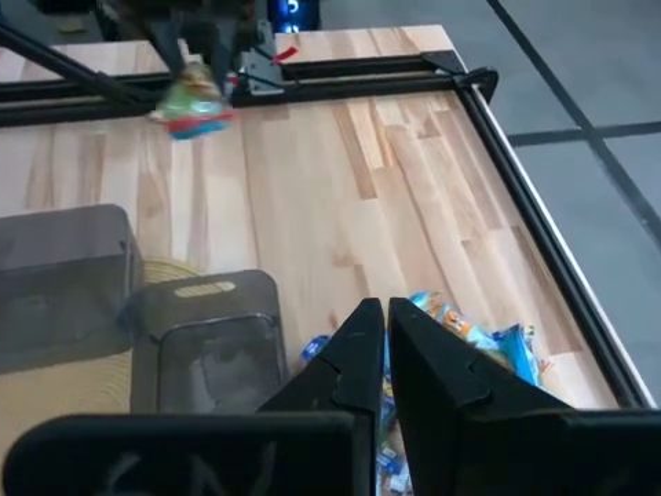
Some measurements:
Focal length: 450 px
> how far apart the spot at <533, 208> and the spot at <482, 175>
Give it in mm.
Around 86 mm.
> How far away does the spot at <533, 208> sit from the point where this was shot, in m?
0.583 m.
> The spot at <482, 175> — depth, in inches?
Looks like 24.7 in.
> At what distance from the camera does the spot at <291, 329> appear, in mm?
Depth: 492 mm.
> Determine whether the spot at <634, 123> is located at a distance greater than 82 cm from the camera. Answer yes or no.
yes
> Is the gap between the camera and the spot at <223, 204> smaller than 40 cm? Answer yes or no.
no
